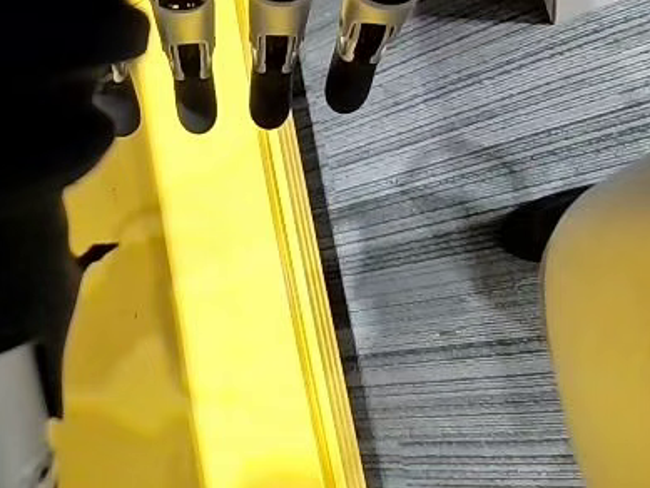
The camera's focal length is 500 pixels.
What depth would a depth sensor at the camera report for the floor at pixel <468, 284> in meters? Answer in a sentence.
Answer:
From the viewpoint of this photo, the floor at pixel <468, 284> is 0.602 m away.
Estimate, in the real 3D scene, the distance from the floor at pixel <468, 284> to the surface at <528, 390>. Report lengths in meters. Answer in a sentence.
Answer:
Between the floor at pixel <468, 284> and the surface at <528, 390>, the distance is 0.121 m.
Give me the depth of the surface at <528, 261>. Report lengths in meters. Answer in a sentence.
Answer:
From the viewpoint of this photo, the surface at <528, 261> is 0.578 m away.
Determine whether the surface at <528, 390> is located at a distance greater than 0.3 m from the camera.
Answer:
Yes.
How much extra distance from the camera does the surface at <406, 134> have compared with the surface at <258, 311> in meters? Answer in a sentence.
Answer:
Taking the surface at <258, 311> as the reference, the surface at <406, 134> is farther away by 0.151 m.
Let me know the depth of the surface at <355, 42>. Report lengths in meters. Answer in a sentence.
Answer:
Relative to the camera, the surface at <355, 42> sits at a depth of 0.128 m.
